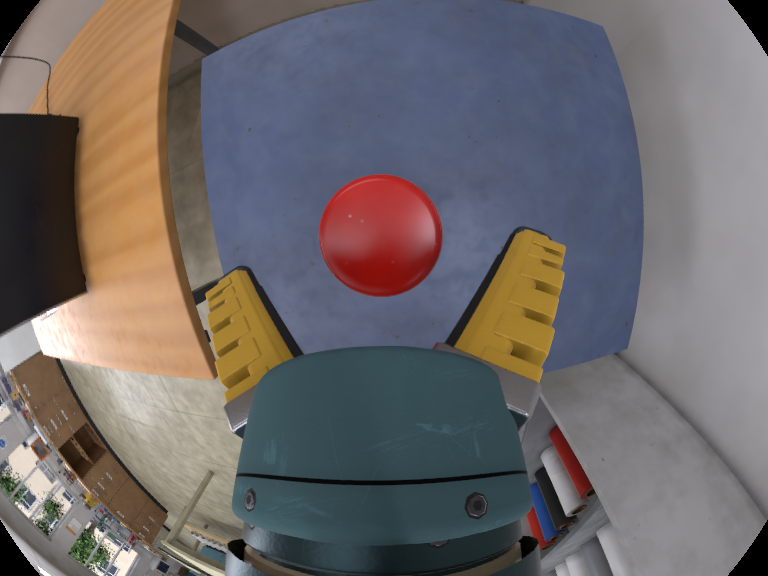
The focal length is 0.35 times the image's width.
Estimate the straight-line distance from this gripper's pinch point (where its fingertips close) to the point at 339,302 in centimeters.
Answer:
24.6

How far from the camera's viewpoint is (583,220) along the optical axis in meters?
0.30

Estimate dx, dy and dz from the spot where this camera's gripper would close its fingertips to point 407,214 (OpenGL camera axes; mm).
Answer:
(13, 28, -9)

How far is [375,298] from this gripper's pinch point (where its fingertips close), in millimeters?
234

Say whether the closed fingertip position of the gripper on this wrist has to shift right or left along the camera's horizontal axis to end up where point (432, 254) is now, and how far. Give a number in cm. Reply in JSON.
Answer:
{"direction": "right", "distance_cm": 2.6}

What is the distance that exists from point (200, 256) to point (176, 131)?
68.1 centimetres

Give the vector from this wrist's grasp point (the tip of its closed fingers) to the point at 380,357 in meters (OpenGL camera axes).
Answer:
(0.001, -0.019, 0.073)

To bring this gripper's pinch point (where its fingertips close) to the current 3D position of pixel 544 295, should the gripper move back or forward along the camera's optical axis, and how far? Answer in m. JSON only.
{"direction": "back", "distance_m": 0.048}

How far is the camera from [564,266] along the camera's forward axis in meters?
0.32

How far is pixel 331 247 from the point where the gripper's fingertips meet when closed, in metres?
0.03

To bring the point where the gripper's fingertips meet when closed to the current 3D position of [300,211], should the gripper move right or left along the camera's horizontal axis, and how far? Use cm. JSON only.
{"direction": "left", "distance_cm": 10.4}

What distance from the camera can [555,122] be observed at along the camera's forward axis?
10.43 inches

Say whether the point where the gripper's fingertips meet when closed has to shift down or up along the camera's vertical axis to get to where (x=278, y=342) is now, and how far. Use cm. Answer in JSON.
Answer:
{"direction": "down", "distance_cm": 2.4}

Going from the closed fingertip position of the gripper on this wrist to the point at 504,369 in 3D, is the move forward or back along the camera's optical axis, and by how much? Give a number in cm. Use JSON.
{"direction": "back", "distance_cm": 6.4}

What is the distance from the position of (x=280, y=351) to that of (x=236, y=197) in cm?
33.4

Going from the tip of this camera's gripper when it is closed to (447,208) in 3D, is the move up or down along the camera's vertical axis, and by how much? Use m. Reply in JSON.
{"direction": "up", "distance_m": 0.089}

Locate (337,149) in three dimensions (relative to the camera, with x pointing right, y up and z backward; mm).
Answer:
(-57, 169, -298)

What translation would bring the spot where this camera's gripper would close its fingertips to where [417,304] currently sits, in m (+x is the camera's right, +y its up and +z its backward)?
(0.046, -0.029, -0.233)

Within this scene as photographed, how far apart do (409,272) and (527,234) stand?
0.201ft

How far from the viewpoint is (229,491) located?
5.888 ft
